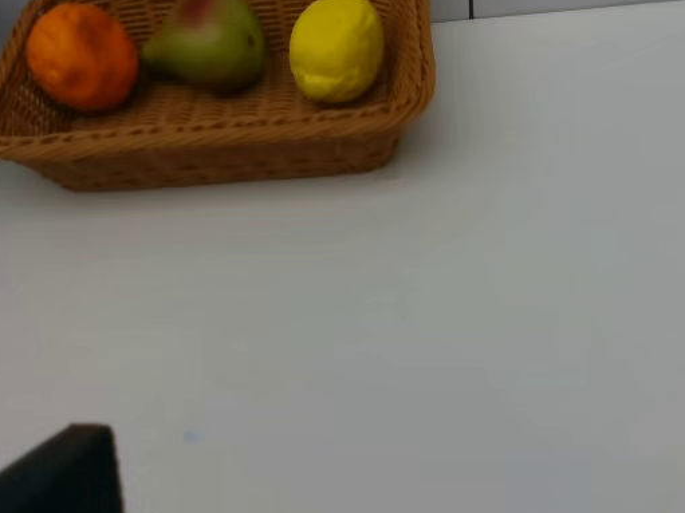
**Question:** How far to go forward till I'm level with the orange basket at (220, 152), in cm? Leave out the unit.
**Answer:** 40

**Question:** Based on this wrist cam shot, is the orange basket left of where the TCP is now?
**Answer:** Yes

